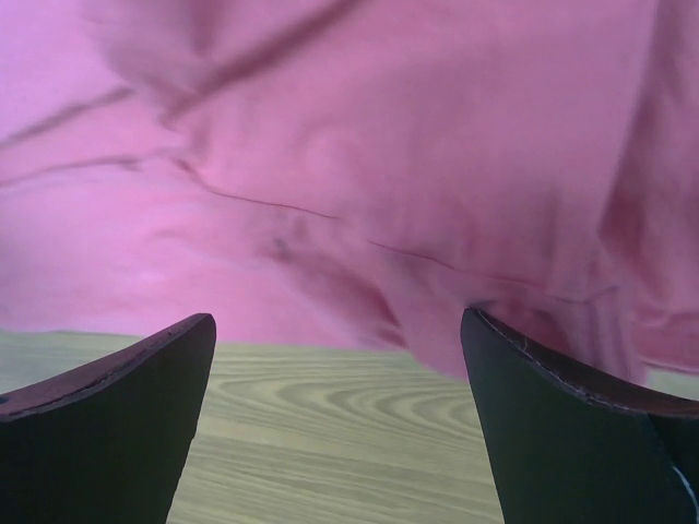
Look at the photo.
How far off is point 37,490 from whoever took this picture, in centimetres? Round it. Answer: 7 centimetres.
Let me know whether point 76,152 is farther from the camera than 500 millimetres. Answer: No.
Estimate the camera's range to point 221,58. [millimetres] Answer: 193 millimetres.
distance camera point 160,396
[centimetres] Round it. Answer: 11 centimetres.
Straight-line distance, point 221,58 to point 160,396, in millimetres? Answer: 154 millimetres.
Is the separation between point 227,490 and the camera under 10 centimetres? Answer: No.
